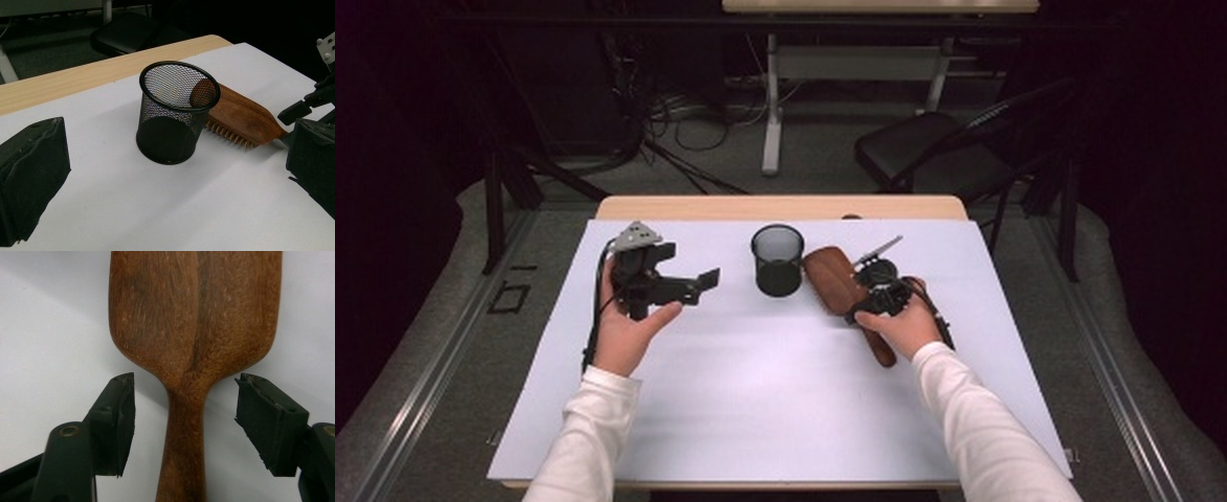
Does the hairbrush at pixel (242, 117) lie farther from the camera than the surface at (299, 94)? no
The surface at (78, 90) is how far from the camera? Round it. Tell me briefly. I'd estimate 15 inches.
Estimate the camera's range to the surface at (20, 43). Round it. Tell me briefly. Somewhere near 60 inches.
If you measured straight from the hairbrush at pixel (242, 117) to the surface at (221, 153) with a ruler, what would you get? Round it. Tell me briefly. I'd say 2 inches.
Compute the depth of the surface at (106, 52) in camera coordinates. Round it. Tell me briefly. 36 inches or so.
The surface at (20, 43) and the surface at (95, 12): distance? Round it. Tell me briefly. My estimate is 31 inches.
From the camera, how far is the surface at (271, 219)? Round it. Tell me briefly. Roughly 10 inches from the viewpoint.
